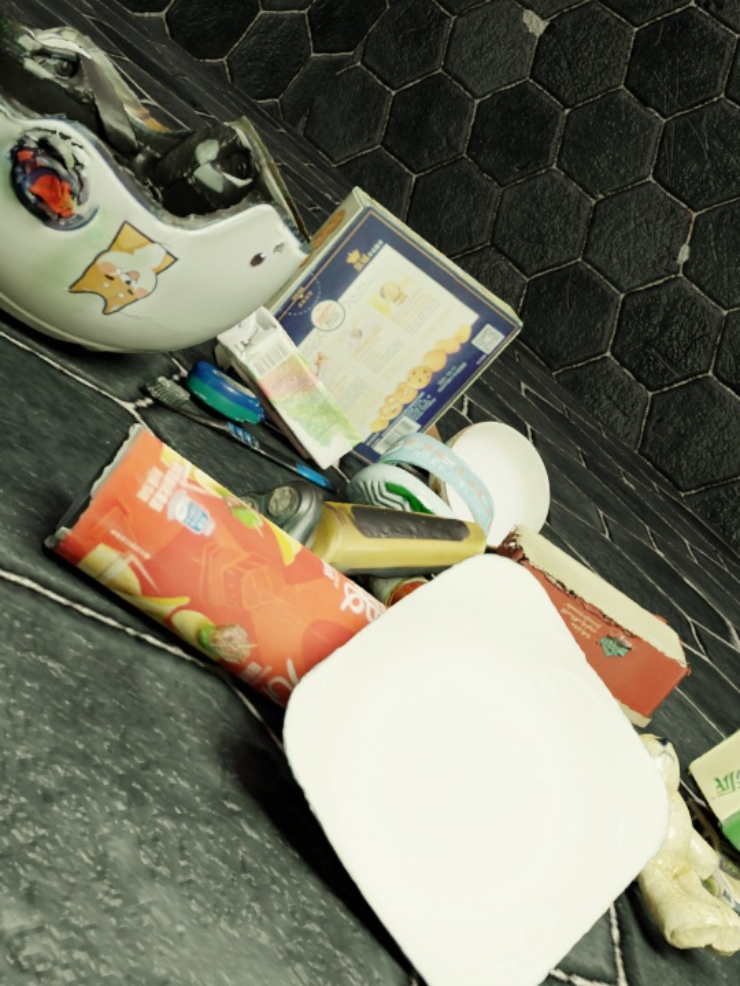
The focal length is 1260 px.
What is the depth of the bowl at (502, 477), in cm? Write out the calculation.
Opposite edges: (490, 421), (536, 532)
Actual size across the line of sight ≈ 10.6 cm
Size in the image = sqrt((536 - 490)^2 + (532 - 421)^2) = 120 px
Depth = focal length * actual size / size in the image = 1260 * 10.6 / 120 = 111.3 cm
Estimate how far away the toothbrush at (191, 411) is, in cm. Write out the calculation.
Opposite edges: (147, 384), (329, 478)
Actual size across the line of sight ≈ 14.4 cm
Size in the image = sqrt((329 - 147)^2 + (478 - 384)^2) = 205 px
Depth = focal length * actual size / size in the image = 1260 * 14.4 / 205 = 88.5 cm
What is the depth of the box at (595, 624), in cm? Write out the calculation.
Opposite edges: (522, 526), (663, 701)
Actual size across the line of sight ≈ 17.6 cm
Size in the image = sqrt((663 - 522)^2 + (701 - 526)^2) = 225 px
Depth = focal length * actual size / size in the image = 1260 * 17.6 / 225 = 98.6 cm
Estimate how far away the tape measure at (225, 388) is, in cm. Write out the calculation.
Opposite edges: (189, 371), (262, 420)
Actual size across the line of sight ≈ 6.3 cm
Size in the image = sqrt((262 - 189)^2 + (420 - 371)^2) = 88 px
Depth = focal length * actual size / size in the image = 1260 * 6.3 / 88 = 90.2 cm
